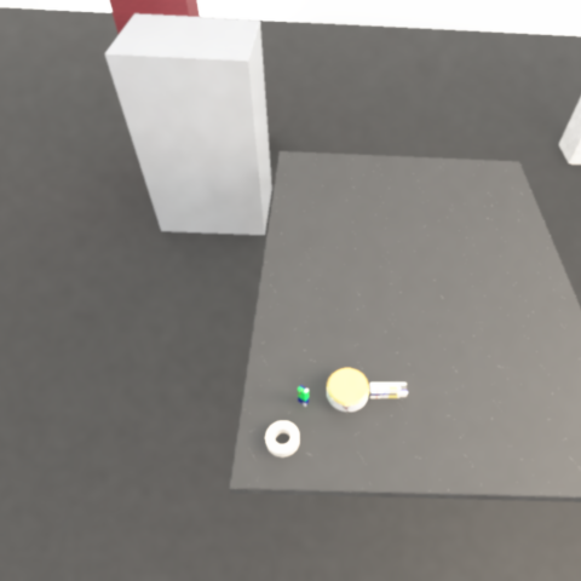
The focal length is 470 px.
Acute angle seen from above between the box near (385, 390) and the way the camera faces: 86 deg
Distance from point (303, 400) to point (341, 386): 8.1 cm
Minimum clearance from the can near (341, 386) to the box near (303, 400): 4.0 cm
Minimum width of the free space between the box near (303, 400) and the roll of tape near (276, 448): 5.1 cm
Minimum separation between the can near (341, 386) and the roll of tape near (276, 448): 8.8 cm
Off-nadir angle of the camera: 40 deg
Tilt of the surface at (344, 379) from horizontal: 0 deg
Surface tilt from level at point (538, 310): 0 deg
